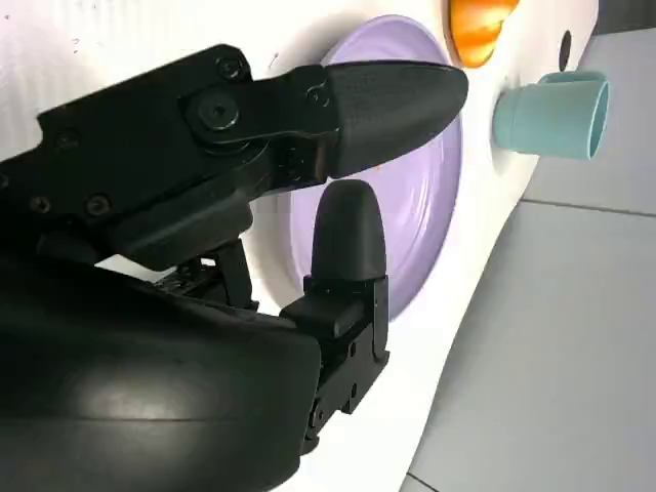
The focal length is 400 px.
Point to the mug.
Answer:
(548, 115)

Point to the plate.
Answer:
(431, 205)

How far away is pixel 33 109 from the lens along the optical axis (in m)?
0.133

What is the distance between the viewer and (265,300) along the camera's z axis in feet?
0.737

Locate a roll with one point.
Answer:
[477,25]
